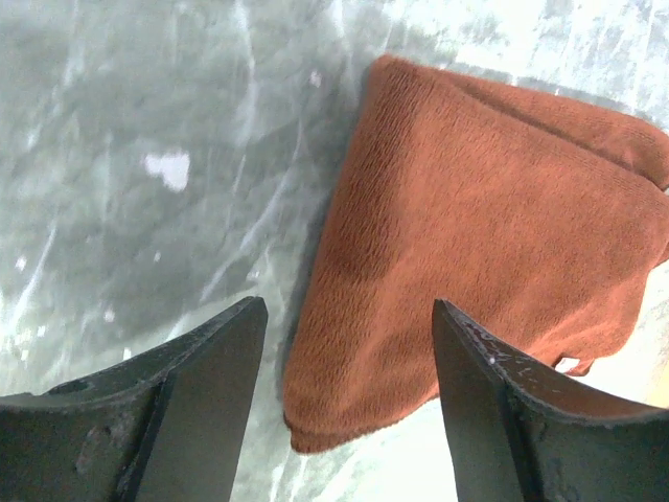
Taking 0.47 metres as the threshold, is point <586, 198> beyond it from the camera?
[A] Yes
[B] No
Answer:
B
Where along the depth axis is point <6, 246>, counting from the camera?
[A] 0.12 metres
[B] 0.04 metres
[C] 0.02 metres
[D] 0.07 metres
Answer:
A
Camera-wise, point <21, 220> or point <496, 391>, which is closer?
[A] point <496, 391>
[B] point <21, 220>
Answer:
A
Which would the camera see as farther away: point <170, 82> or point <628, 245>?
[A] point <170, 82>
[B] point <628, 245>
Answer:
B
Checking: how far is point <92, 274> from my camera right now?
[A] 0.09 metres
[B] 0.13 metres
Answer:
B
